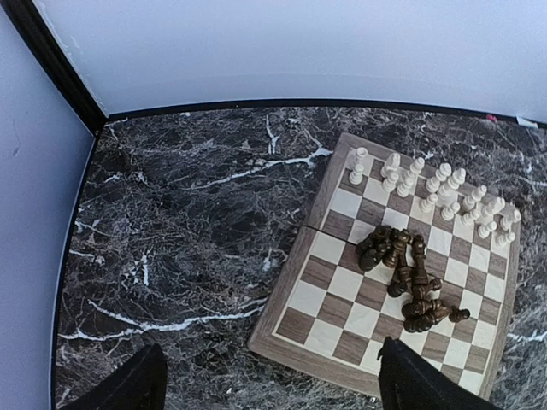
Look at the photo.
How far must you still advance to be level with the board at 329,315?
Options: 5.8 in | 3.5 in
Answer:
5.8 in
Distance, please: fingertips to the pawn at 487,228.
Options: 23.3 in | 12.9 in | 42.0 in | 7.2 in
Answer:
12.9 in
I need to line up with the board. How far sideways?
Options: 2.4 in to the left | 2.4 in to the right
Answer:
2.4 in to the right
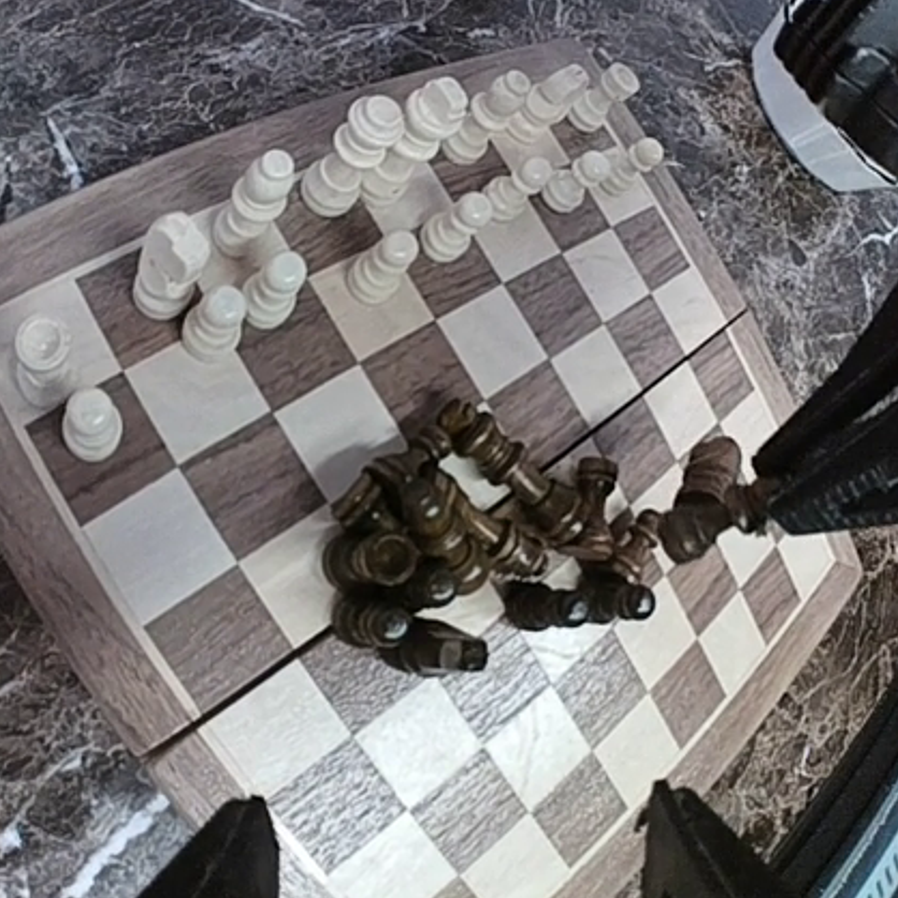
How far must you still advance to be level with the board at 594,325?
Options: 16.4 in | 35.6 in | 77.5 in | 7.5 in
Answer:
7.5 in
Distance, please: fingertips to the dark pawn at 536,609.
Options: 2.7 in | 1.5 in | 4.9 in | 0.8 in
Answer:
4.9 in
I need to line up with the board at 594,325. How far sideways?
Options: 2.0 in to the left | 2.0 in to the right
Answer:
2.0 in to the right
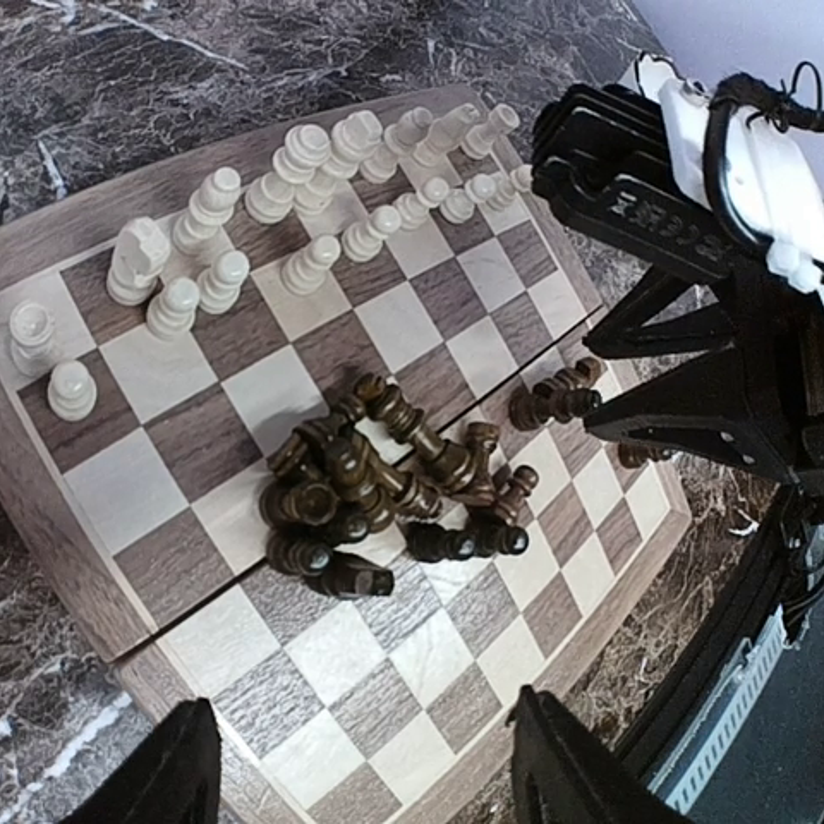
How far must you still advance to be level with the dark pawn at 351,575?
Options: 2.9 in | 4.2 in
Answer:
2.9 in
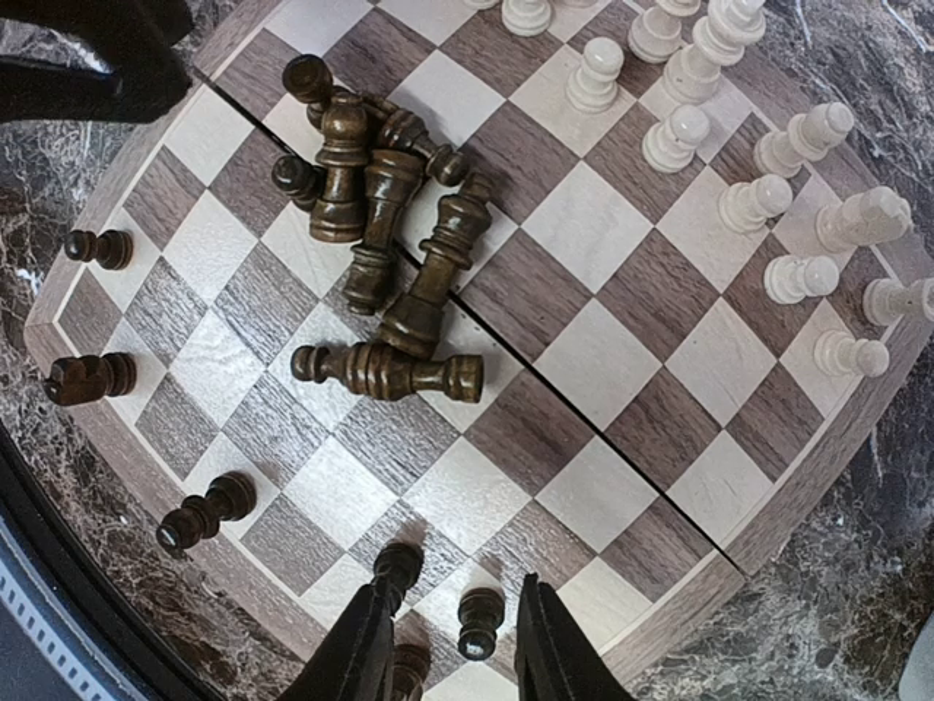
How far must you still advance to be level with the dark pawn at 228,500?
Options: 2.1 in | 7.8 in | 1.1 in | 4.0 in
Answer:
2.1 in
